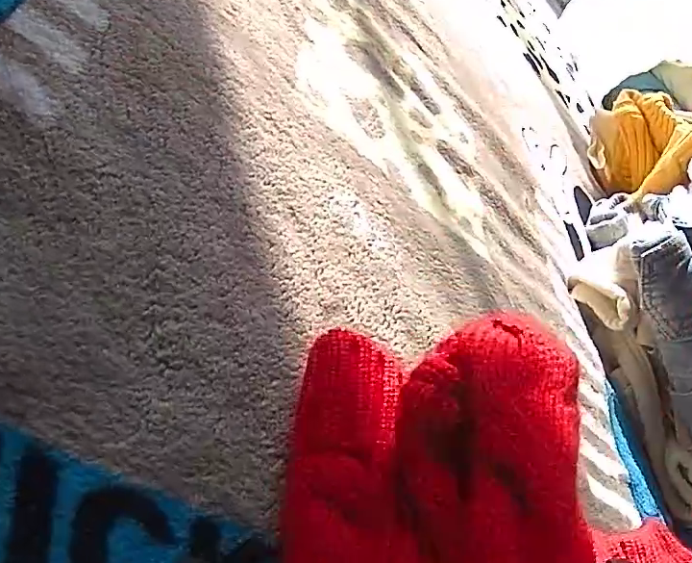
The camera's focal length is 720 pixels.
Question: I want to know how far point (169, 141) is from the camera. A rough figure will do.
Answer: 209 millimetres

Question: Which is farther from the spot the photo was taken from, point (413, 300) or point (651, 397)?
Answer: point (651, 397)

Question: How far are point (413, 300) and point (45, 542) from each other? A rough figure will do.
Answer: 187 millimetres

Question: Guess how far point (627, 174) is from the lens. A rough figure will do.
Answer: 690 millimetres

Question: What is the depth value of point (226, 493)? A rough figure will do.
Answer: 169 millimetres

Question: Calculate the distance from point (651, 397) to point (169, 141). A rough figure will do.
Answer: 396 millimetres

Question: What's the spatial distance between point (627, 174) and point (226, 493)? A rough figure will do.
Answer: 630 millimetres

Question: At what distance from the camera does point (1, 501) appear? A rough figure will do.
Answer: 122 millimetres

